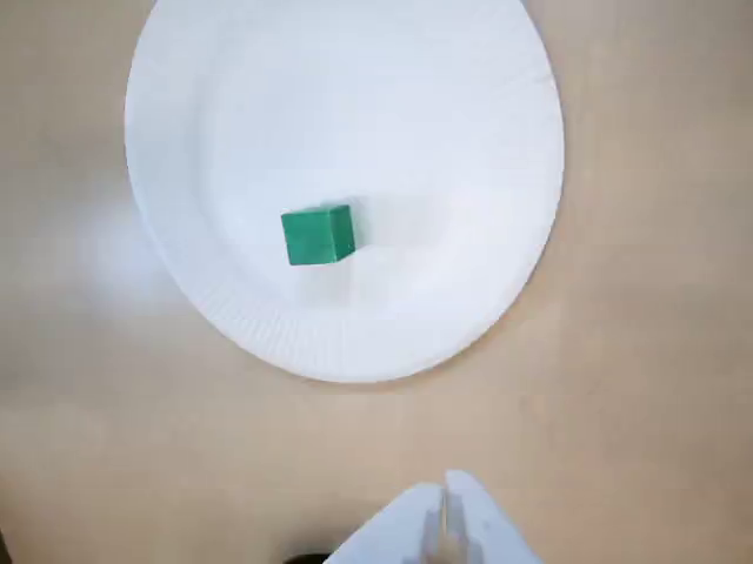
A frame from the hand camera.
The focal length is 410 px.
- Teleop here, how wide is the cube so I can set the jaws?
- about 3.0 centimeters
- How far is it from the cube at (318, 236) over to the dish at (447, 141)?
- about 6.4 centimeters
- What is the distance between the camera and the dish?
- about 16.3 centimeters
